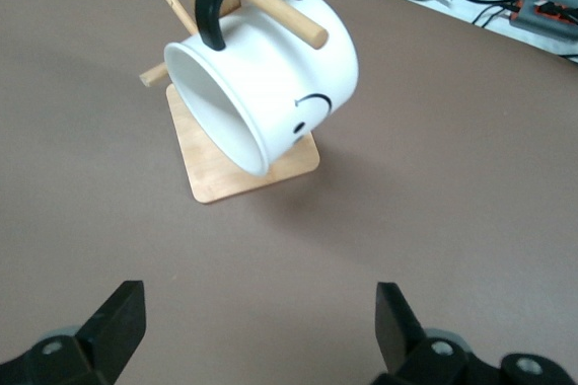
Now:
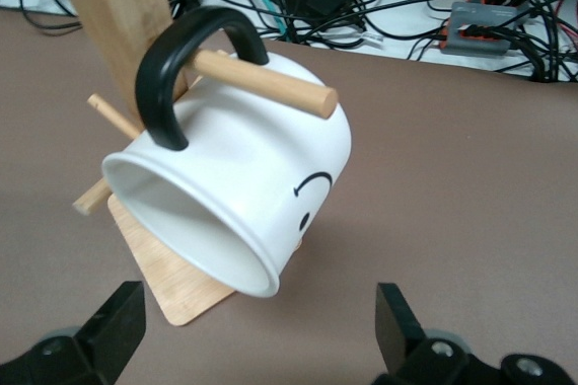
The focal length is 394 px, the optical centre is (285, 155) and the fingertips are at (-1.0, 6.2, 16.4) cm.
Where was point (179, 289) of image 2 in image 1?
[208, 174]
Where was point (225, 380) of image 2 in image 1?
[228, 253]
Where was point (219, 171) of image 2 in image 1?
[242, 73]
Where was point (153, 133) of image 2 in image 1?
[202, 34]
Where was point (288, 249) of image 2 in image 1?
[280, 144]
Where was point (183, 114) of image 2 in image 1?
[227, 25]
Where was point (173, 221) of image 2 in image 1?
[208, 107]
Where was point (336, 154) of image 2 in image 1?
[338, 84]
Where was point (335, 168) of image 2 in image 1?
[336, 96]
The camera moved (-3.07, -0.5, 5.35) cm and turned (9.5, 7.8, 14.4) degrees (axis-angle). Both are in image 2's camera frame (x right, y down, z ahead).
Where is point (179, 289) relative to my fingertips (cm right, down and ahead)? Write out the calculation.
Same point in image 1: (208, 174)
Lens distortion: small
Corrected for the turn = (208, 174) rotated by (-9.5, -7.8, -14.4) degrees = (164, 269)
Shift in y = 269 - 289 = -20 px
Pixels from centre = 269 - 155 = 114 px
Depth = (focal length × move down - pixels from centre × move ahead) / shift = (394 × (-0.5) - 114 × 5.35) / (-20) = (-197 - 609.9) / (-20) = -806.9 / (-20) = 40.3 cm
Right of the camera = (x - centre x) × depth / focal length = (179 - 285) × 40.3 / 394 = -10.8 cm
Down from the camera = (y - centre y) × depth / focal length = (289 - 155) × 40.3 / 394 = 13.7 cm
Offset = (right, down, depth) - fingertips = (-10.8, 13.7, 40.3) - (-1.0, 6.2, 16.4) = (-9.8, 7.5, 23.9) cm
If I closed now, would that point be between the fingertips? no
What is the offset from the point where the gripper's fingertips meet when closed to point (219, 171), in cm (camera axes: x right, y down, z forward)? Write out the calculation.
Same point in image 1: (242, 73)
Lens distortion: small
Corrected for the turn = (242, 73) rotated by (-9.5, -7.8, -14.4) degrees = (177, 158)
Shift in x = 177 - 219 = -42 px
Pixels from centre = 177 - 285 = -108 px
Depth = (focal length × move right - pixels from centre × move ahead) / shift = (394 × (-3.07) - (-108) × 5.35) / (-42) = (-1209.58 - (-577.8)) / (-42) = -631.78 / (-42) = 15.0 cm
Right of the camera = (x - centre x) × depth / focal length = (219 - 285) × 15.0 / 394 = -2.5 cm
Down from the camera = (y - centre y) × depth / focal length = (171 - 155) × 15.0 / 394 = 0.6 cm
Offset = (right, down, depth) - fingertips = (-2.5, 0.6, 15.0) - (-1.0, 6.2, 16.4) = (-1.5, -5.6, -1.4) cm
If I closed now, would that point be between the fingertips? no
